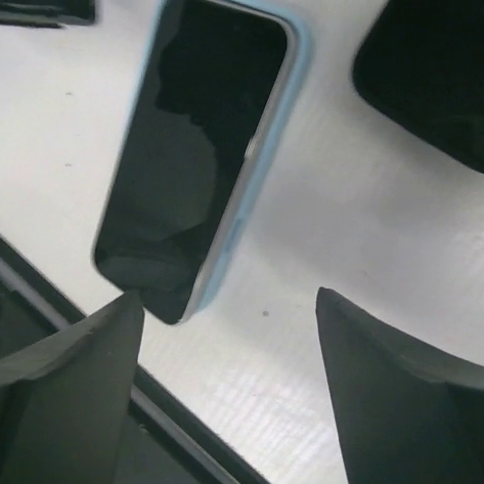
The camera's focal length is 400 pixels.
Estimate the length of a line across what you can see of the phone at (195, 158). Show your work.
Actual span ~ 7.2 cm
Edges: (126, 139), (262, 177)
Span in pixels = sqrt((262 - 126)**2 + (177 - 139)**2) = 141 px
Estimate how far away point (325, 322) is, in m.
0.13
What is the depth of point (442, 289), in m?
0.17
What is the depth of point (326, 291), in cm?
14.1
